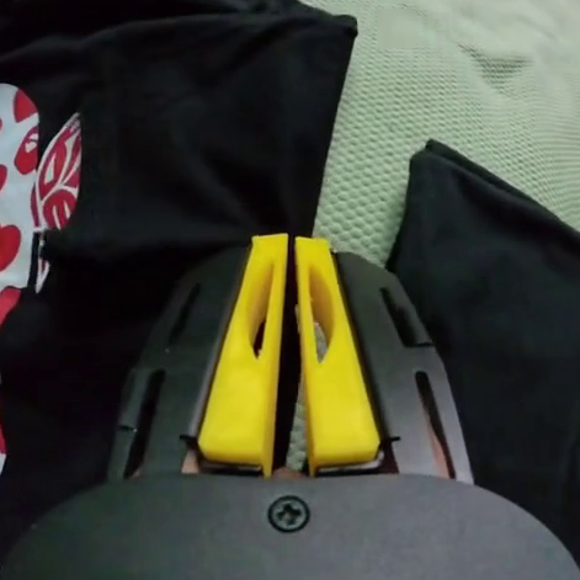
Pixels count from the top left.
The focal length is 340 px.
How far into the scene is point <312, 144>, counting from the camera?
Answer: 0.19 metres
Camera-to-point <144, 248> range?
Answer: 0.18 metres
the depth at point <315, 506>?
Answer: 0.05 metres
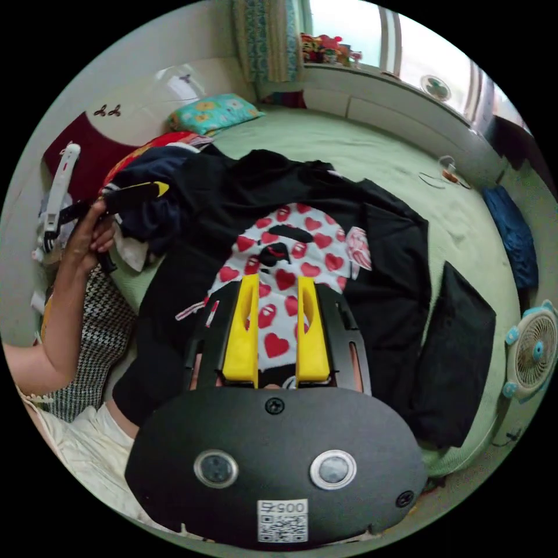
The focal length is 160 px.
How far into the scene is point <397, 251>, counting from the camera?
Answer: 0.28 metres
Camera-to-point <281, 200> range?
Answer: 0.37 metres
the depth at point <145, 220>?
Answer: 0.29 metres
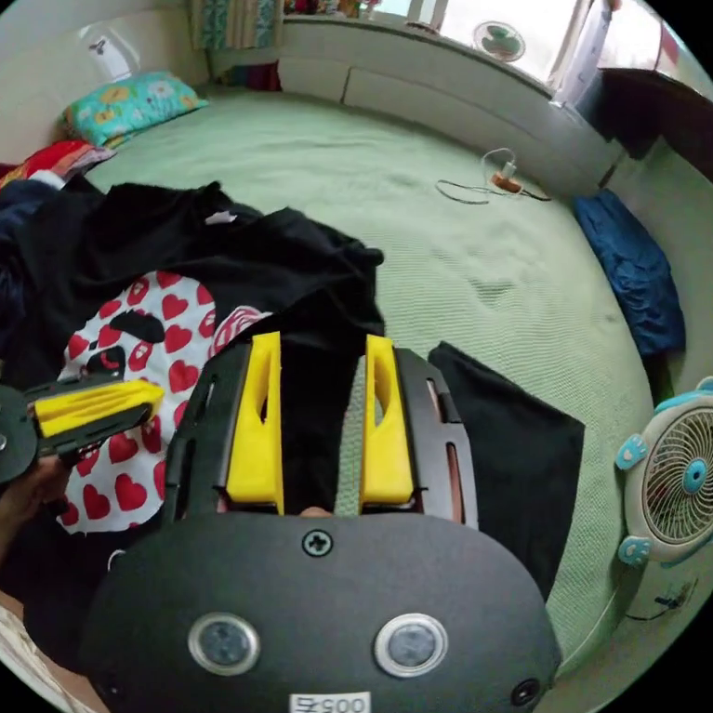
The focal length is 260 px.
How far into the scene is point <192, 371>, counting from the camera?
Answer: 0.24 metres
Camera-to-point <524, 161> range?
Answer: 0.88 metres
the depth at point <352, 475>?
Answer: 0.23 metres
